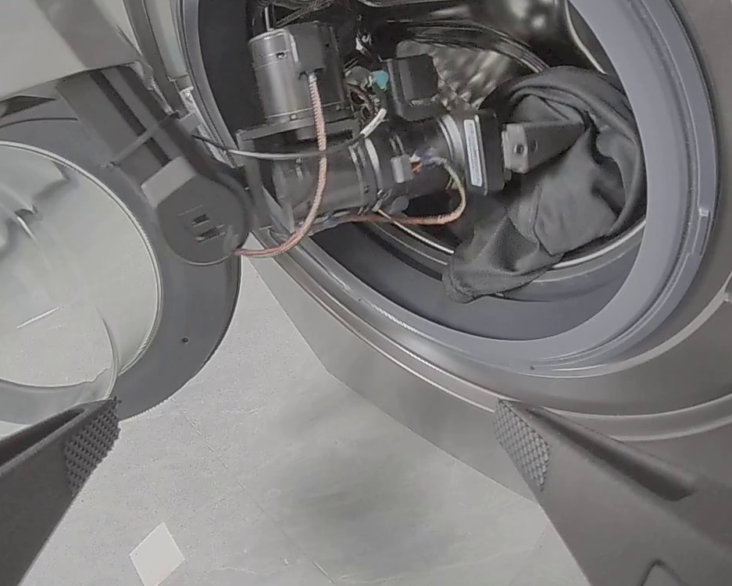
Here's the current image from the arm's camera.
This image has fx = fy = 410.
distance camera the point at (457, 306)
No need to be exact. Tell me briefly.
Seen from the camera, the point at (457, 306) lies at a depth of 328 mm.
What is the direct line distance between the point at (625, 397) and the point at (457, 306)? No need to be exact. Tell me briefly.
Between the point at (625, 397) and the point at (457, 306), the distance is 142 mm.
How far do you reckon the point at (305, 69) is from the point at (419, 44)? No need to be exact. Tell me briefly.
A string stretched from the point at (305, 69) to the point at (419, 44) would measure 324 mm.
